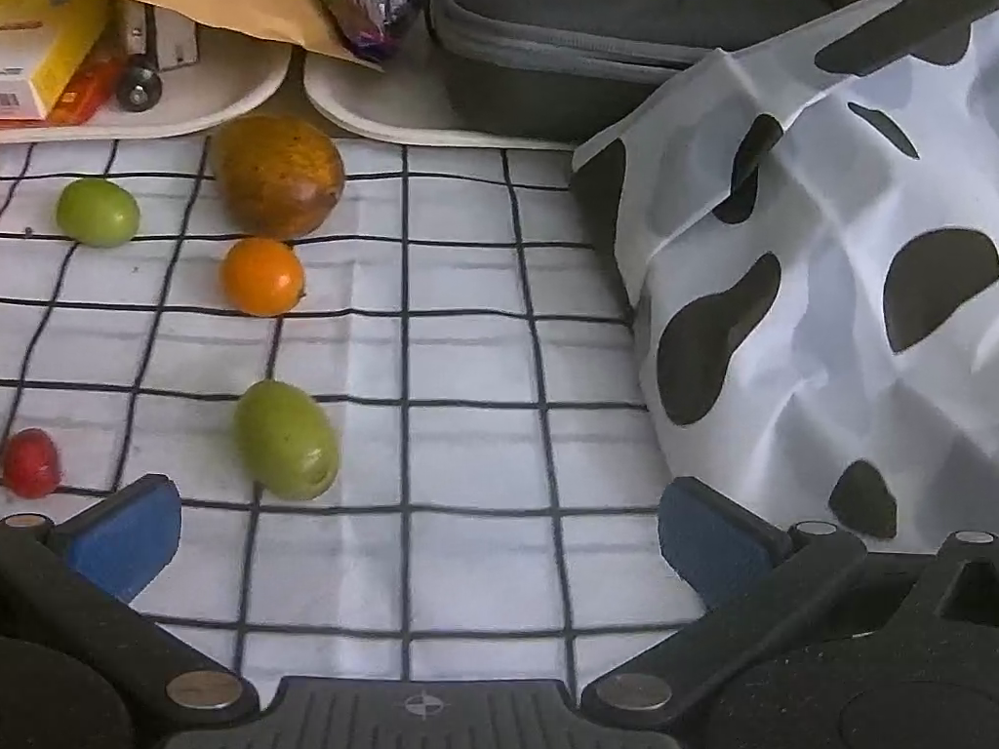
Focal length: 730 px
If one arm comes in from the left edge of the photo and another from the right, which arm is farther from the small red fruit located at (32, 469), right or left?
right
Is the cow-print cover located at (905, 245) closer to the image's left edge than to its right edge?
no
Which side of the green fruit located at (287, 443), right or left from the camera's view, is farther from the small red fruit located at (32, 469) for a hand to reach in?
right
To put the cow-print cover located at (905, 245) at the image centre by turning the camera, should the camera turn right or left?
right
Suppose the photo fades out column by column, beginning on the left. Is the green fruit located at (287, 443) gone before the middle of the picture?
yes
